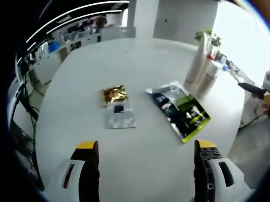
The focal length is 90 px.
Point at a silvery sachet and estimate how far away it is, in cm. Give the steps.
Pixel: (120, 117)
Opposite edges: (104, 116), (134, 114)
Size in pixels = √((134 - 104)² + (116 - 114)²) = 30 px
Real size ≈ 6.4 cm
Depth = focal length · real size / size in pixels = 90 · 6.4 / 30 = 19.2 cm
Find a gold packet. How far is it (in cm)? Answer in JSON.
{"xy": [115, 94], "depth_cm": 21.7}
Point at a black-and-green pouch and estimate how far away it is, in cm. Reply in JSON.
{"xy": [182, 111], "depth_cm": 19.9}
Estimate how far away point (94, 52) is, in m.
0.45
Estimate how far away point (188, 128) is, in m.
0.17
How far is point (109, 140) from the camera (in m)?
0.14
